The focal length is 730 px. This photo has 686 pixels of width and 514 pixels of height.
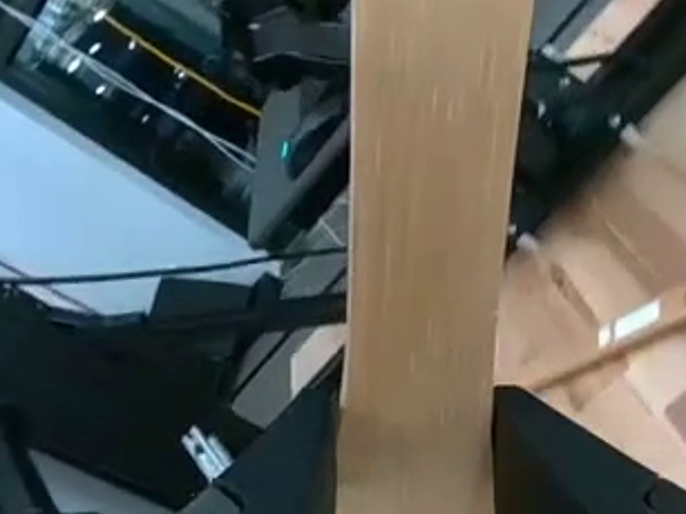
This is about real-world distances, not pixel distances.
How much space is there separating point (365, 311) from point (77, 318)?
0.535 meters

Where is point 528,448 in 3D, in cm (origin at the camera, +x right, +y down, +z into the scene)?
(2.2, 2.2, 8.3)

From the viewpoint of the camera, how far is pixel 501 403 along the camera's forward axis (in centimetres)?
9.8

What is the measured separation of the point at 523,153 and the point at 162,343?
0.329 metres

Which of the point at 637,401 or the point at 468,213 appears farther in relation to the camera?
the point at 637,401

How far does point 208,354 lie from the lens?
62.0 centimetres

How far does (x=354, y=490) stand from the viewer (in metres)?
0.100

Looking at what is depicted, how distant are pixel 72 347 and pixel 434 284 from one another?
0.535 m

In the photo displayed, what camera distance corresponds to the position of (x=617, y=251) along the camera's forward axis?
48.6 centimetres

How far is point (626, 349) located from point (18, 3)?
341.0 centimetres

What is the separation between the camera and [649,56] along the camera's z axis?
57.1 centimetres

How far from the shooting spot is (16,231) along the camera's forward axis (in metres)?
3.533

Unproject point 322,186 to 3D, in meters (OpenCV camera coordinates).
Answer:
(-0.029, -0.102, 1.075)

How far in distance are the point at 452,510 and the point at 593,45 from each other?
2.209 feet

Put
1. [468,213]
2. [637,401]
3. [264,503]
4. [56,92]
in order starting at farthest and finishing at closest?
[56,92] > [637,401] > [468,213] > [264,503]

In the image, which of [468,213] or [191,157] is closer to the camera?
[468,213]

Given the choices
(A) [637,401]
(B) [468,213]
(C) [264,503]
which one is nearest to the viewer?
(C) [264,503]

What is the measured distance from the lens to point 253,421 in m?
0.673

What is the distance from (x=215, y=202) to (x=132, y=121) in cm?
53.4

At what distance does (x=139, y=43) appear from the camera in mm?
3305

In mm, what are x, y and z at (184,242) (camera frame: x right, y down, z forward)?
(-790, -70, 3645)

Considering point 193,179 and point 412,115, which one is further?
point 193,179

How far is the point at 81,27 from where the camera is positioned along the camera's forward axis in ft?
10.755
